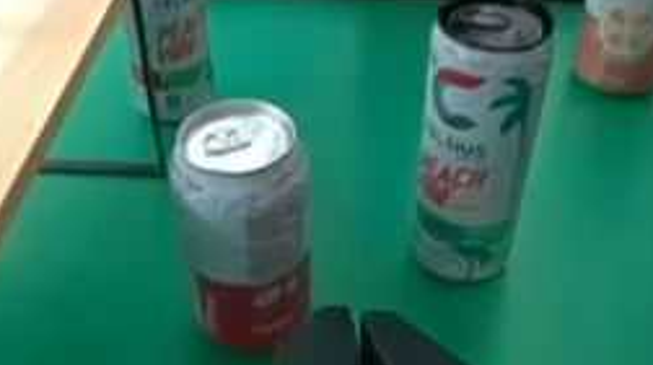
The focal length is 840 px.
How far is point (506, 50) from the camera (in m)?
0.375
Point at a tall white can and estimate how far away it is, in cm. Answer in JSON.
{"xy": [485, 135], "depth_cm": 39.9}
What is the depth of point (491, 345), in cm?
44.0
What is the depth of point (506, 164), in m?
0.413
